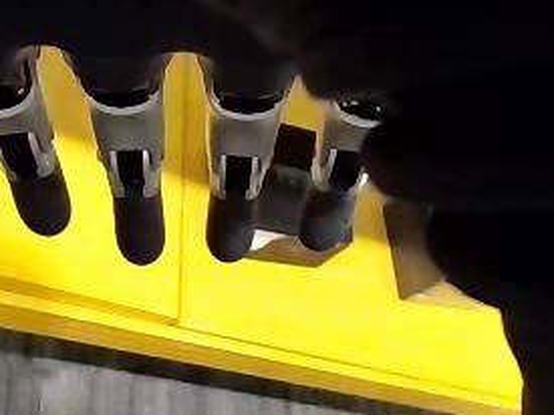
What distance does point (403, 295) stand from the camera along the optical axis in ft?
1.81

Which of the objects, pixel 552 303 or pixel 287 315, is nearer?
pixel 552 303

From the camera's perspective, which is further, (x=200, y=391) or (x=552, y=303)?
(x=200, y=391)

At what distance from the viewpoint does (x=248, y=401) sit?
676mm

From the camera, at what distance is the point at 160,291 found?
0.43 metres

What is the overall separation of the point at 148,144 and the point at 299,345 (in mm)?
349

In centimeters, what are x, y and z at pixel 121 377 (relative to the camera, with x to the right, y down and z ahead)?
(-16.6, 17.9, 61.5)

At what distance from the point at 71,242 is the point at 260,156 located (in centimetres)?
29.1

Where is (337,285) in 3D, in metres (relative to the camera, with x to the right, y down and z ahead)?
(0.051, 0.067, 0.519)

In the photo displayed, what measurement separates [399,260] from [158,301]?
0.789 ft

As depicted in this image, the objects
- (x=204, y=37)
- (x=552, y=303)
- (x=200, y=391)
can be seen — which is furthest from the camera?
(x=200, y=391)

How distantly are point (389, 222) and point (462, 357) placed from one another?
14.5 cm

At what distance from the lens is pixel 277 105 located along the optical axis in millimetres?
138

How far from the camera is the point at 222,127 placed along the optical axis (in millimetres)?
147

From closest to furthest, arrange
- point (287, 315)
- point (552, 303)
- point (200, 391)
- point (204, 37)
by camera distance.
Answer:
1. point (552, 303)
2. point (204, 37)
3. point (287, 315)
4. point (200, 391)

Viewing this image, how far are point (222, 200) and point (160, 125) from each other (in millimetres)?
30

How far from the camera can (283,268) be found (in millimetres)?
494

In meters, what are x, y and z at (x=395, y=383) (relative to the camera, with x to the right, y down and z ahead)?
(0.105, 0.154, 0.518)

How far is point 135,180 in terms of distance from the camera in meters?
0.17

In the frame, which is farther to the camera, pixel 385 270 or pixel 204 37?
pixel 385 270

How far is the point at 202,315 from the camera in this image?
1.451ft

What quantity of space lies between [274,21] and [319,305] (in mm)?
447

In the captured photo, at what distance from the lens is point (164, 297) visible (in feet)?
1.41
